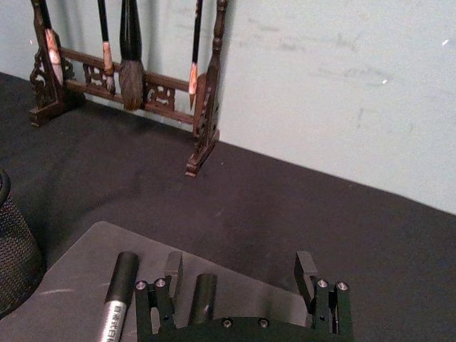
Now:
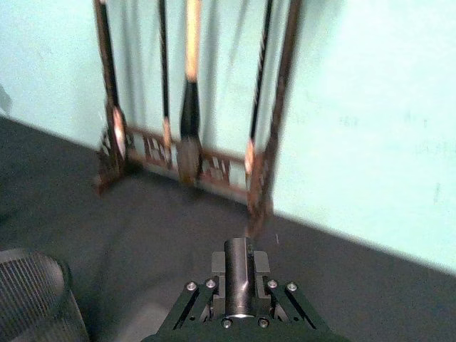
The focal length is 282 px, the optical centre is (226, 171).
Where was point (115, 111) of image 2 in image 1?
[48, 32]
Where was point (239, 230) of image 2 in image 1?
[186, 155]
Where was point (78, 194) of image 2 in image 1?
[12, 125]
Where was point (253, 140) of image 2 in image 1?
[195, 61]
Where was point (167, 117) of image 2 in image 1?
[106, 40]
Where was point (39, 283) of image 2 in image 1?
out of view
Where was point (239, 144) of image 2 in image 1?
[183, 71]
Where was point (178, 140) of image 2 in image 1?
[119, 62]
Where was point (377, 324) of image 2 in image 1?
[303, 224]
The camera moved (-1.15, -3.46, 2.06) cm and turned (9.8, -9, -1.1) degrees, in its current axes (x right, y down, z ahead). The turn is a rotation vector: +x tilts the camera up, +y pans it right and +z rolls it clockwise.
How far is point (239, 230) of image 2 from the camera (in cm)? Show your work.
In image 1: (186, 155)
Lens distortion: small
Without the rotation = (186, 155) rotated by (-9.8, 9, 1.1) degrees = (230, 203)
Disparity in y = 203 - 230 = -27 px
Pixels from centre = 203 - 171 = 32 px
Depth = (focal length * move down - pixels from centre * move ahead) / disparity = (282 * (-3.46) - 32 * 2.06) / (-27) = (-975.72 - 65.92) / (-27) = -1041.64 / (-27) = 38.6 cm
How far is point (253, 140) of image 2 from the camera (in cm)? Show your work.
In image 1: (195, 61)
Lens distortion: small
Without the rotation = (195, 61) rotated by (-9.8, 9, 1.1) degrees = (242, 114)
Disparity in y = 114 - 140 = -26 px
Pixels from centre = 114 - 171 = -57 px
Depth = (focal length * move down - pixels from centre * move ahead) / disparity = (282 * (-3.46) - (-57) * 2.06) / (-26) = (-975.72 - (-117.42)) / (-26) = -858.3 / (-26) = 33.0 cm
